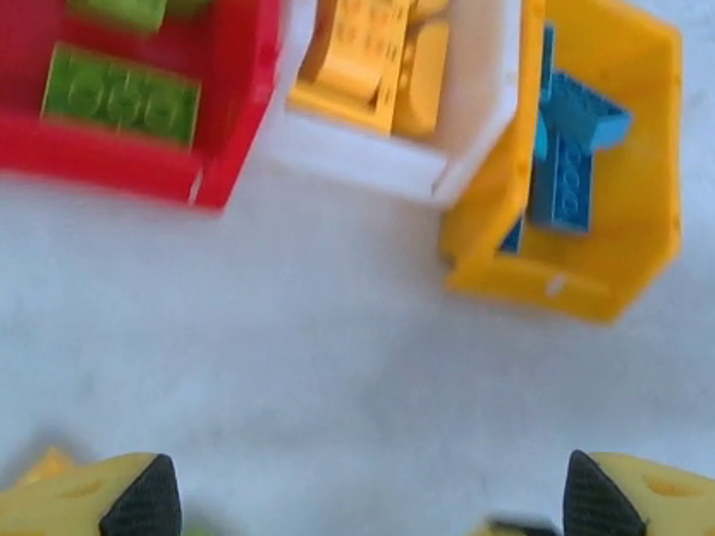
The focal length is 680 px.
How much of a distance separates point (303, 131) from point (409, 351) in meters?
0.137

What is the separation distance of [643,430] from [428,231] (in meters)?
0.209

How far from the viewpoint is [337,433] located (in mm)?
349

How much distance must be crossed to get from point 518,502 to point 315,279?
180mm

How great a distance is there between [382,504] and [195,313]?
0.458 ft

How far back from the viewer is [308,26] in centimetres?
27.8

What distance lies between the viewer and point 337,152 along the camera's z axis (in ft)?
1.055

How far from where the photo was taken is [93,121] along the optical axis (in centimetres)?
28.6

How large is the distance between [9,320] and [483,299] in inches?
9.85

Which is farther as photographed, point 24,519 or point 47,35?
point 47,35

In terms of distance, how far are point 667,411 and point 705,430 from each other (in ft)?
0.138

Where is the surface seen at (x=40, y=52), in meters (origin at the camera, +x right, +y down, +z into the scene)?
(-0.142, -0.097, 0.298)

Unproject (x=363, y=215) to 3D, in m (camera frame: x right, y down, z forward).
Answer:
(0.003, -0.029, 0.370)

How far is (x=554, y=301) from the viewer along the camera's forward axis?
383 mm

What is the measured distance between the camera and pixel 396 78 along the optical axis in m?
0.347

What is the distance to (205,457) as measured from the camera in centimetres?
31.6

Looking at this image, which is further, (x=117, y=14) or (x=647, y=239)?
(x=647, y=239)

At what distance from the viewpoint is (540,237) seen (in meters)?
0.422

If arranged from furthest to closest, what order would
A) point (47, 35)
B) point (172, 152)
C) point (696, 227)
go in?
point (696, 227) > point (47, 35) > point (172, 152)

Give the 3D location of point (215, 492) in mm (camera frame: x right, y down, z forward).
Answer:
(-65, 103, 317)

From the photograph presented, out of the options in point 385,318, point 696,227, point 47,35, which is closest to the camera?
point 47,35

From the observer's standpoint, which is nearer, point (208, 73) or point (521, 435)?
point (208, 73)

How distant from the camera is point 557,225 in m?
0.404
